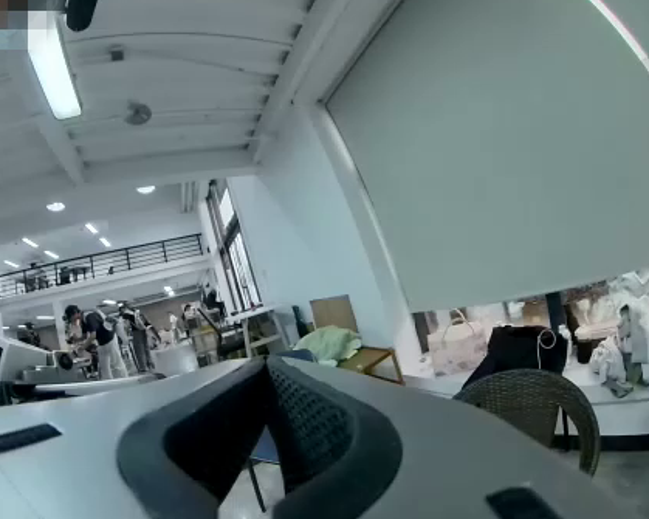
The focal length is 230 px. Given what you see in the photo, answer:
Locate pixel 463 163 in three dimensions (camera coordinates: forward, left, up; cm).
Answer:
(115.4, -75.8, 49.1)

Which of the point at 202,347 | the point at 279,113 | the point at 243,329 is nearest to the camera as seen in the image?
the point at 279,113

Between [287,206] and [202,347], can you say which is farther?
[202,347]

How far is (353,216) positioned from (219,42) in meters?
1.59

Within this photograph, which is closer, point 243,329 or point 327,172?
point 327,172

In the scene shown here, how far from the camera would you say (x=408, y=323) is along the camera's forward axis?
1.66 m

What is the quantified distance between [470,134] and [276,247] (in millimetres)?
2203

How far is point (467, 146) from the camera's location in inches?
43.77

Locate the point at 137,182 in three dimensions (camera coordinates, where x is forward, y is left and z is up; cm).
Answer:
(182.2, 187.3, 79.4)

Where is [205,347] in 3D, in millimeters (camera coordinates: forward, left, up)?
(3216, 1794, -1411)

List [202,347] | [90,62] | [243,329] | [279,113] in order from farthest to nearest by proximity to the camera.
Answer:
1. [202,347]
2. [243,329]
3. [279,113]
4. [90,62]

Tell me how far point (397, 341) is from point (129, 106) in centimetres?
237.1

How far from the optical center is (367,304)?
172.2 centimetres

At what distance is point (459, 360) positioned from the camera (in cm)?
125.6

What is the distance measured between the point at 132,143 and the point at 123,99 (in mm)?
568

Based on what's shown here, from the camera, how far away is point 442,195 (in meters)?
1.31

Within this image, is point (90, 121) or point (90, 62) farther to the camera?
point (90, 121)

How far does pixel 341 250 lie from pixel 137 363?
4793 mm

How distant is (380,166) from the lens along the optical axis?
159.5 centimetres

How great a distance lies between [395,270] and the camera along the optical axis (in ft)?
5.63

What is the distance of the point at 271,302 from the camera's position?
328.4cm

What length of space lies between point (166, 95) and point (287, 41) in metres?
1.07

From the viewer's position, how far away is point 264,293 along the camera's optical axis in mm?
3438
